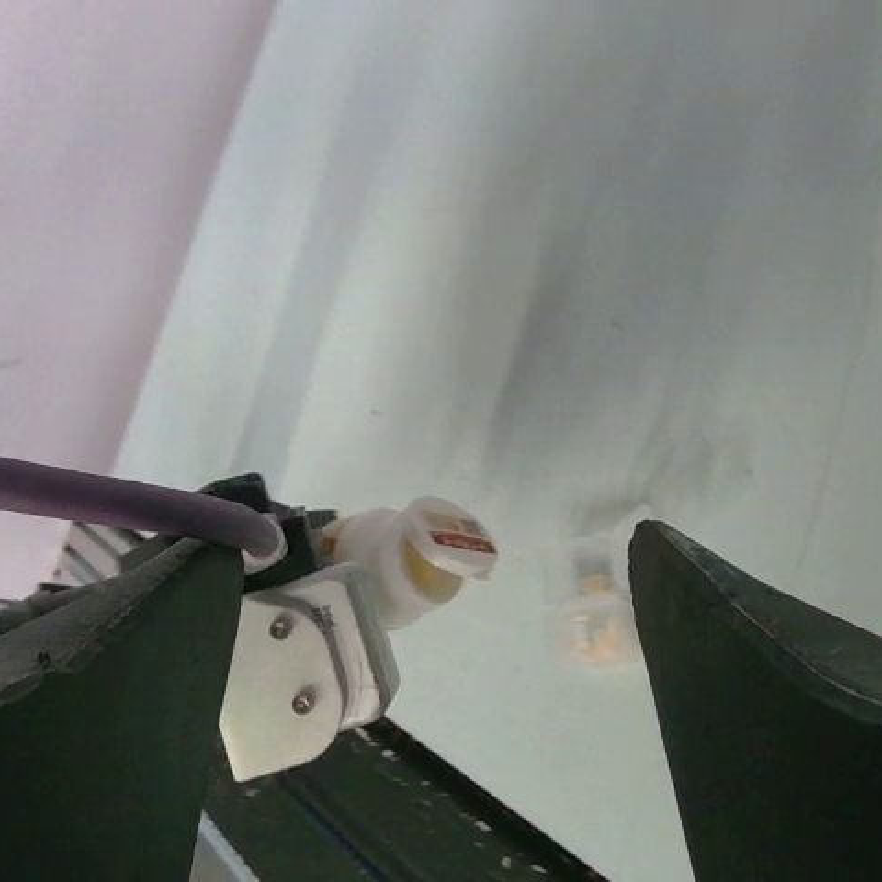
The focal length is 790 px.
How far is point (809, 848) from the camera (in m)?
0.078
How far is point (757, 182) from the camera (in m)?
0.367
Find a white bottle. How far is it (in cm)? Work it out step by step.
Pixel: (423, 546)
Edges: (385, 509), (443, 601)
Span in pixels = √((443 - 385)² + (601 - 509)²) = 109 px
Physical span ≈ 4.2 cm
Distance = focal length · physical span / span in pixels = 790 · 4.2 / 109 = 30.4 cm
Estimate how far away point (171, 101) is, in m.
0.810
